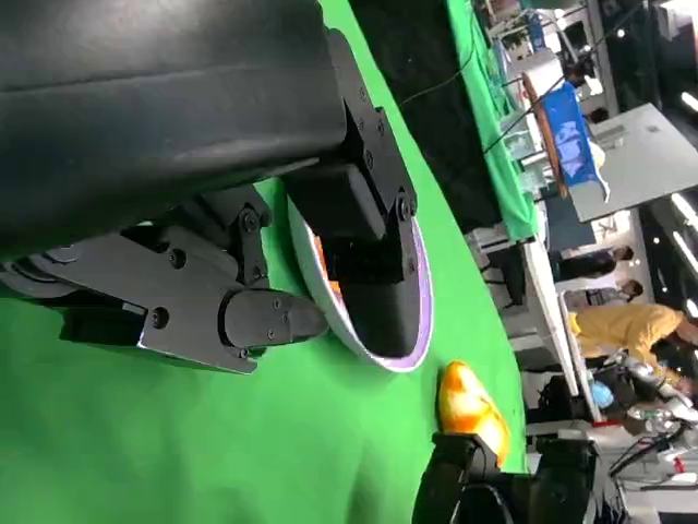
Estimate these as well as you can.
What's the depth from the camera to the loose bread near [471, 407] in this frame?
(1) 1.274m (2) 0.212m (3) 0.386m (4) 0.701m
3
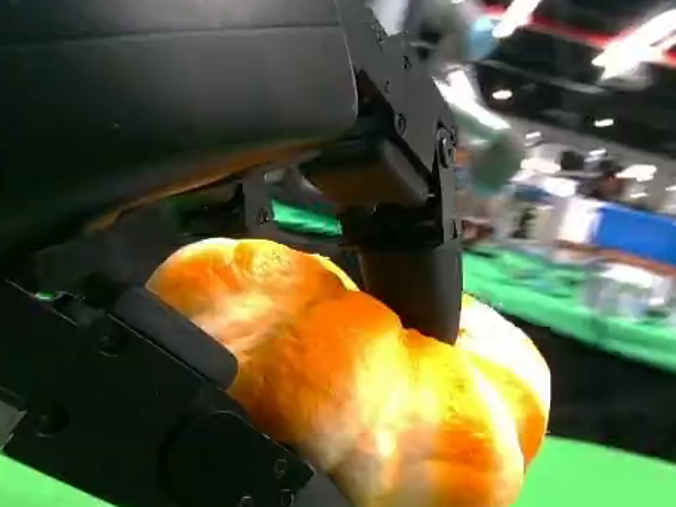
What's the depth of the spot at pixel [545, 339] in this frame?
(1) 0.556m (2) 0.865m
2
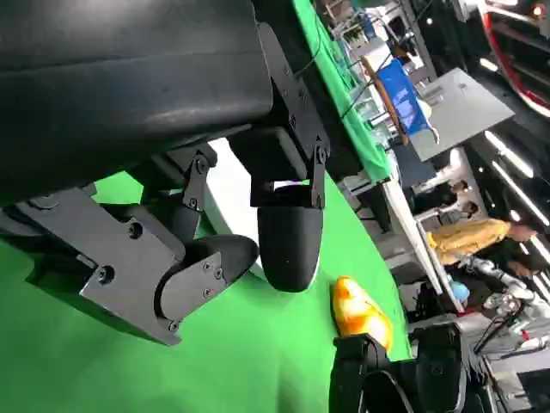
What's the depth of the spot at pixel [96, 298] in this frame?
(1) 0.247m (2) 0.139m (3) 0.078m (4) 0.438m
3
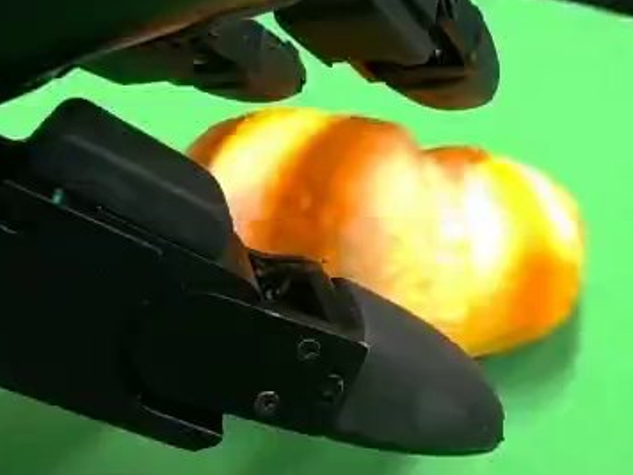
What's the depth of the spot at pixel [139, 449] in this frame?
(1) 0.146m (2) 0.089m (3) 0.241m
1
